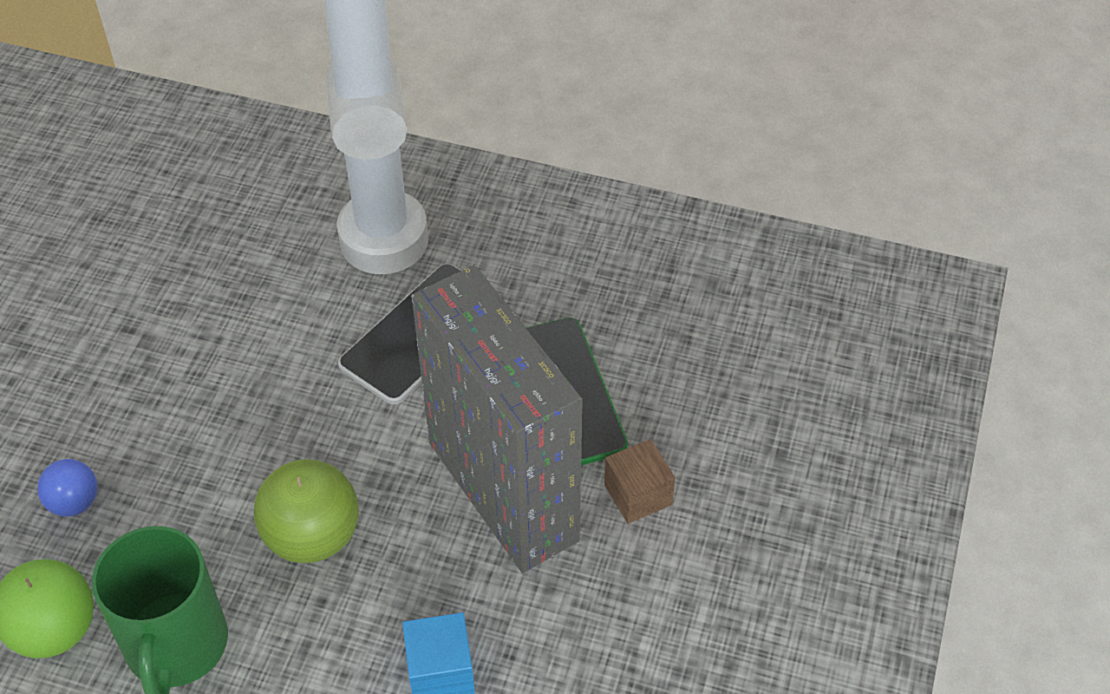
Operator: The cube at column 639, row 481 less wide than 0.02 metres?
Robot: no
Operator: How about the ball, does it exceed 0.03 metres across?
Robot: yes
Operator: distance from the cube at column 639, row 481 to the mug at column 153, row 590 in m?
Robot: 0.40 metres
